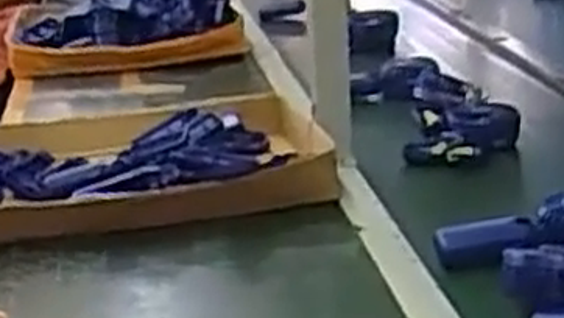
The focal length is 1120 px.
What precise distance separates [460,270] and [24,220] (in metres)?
0.43

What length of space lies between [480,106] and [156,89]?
529 mm

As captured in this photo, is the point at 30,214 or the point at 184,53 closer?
the point at 30,214

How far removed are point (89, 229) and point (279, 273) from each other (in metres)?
0.21

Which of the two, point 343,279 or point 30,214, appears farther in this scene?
point 30,214

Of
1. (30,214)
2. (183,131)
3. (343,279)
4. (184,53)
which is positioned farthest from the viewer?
(184,53)

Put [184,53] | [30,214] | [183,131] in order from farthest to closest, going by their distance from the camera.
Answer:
1. [184,53]
2. [183,131]
3. [30,214]

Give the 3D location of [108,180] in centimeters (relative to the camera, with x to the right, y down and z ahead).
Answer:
(-17.5, 2.1, 113.1)

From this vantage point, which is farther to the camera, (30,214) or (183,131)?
(183,131)

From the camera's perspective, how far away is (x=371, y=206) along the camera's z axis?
1180 mm

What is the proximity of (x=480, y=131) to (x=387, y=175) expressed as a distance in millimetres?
125

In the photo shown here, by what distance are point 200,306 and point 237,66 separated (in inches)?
34.63

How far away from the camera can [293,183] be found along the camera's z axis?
3.821 feet

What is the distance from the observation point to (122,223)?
1096 mm

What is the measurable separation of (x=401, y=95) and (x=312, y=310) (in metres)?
0.66

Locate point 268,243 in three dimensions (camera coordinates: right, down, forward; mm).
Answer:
(-13, 82, 1081)

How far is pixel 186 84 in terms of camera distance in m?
1.63

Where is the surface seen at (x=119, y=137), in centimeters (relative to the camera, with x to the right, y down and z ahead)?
(-20.1, -2.6, 139.0)

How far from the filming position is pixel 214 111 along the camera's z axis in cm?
135.2

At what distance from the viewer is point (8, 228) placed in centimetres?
110.3

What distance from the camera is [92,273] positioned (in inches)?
41.38

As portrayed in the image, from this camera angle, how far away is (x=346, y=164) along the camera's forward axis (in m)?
1.30

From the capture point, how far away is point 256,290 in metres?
0.98
